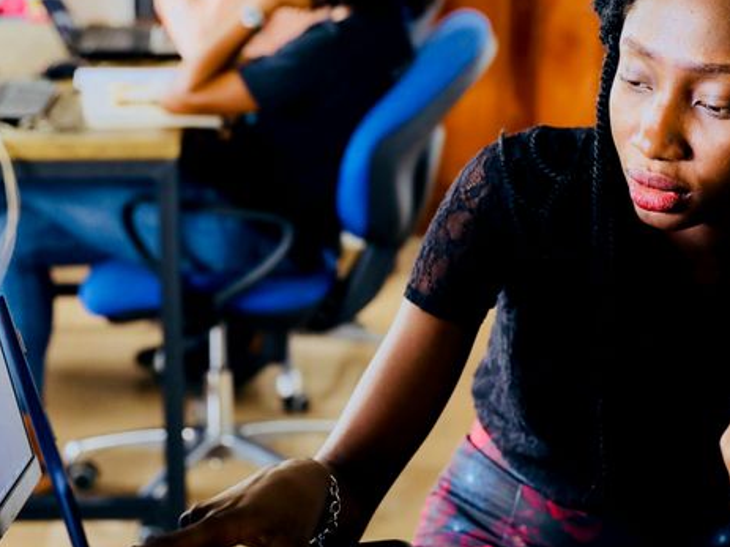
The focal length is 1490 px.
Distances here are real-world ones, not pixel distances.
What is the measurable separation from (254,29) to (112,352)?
1113 mm

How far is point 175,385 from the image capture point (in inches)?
98.5

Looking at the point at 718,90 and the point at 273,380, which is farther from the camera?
the point at 273,380

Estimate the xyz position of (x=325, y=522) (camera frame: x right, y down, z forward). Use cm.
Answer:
(-3, 19, 115)

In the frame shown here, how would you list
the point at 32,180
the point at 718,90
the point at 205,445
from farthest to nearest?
the point at 205,445
the point at 32,180
the point at 718,90

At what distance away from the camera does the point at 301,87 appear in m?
2.48

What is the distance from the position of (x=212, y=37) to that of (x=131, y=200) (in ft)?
1.08

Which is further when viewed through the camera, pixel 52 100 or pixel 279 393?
pixel 279 393

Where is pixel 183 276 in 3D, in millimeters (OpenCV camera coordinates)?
(-307, 5, 2508)

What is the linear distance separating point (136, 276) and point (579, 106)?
2.05 meters

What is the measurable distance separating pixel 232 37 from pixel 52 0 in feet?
3.16

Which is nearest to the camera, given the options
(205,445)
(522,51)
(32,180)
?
(32,180)

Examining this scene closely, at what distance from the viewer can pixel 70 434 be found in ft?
9.82

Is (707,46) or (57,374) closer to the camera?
(707,46)

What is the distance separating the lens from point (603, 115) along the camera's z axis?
127 cm

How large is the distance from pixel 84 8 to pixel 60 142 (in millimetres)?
1953

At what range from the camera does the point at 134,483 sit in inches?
110

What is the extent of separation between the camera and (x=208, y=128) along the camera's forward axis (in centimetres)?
254

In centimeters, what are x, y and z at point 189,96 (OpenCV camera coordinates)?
(-29, -29, 246)

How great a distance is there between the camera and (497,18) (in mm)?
4149

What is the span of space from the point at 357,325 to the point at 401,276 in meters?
0.43

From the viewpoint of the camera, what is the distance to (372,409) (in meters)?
1.30

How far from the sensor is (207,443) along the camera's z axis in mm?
2889
